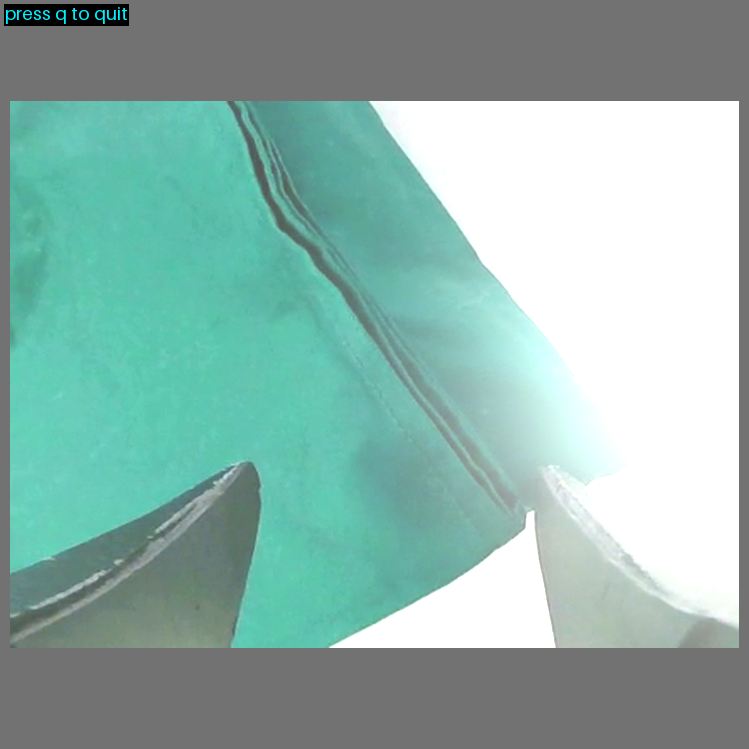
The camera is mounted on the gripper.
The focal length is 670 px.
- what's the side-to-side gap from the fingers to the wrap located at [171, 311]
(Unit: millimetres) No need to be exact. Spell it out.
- ninety-five millimetres to the left
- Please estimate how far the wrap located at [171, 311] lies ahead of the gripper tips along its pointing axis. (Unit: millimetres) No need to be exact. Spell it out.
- one hundred ten millimetres
